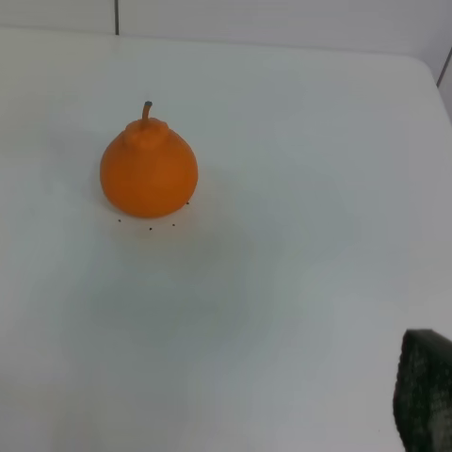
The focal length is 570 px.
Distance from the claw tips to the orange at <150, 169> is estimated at 352mm.
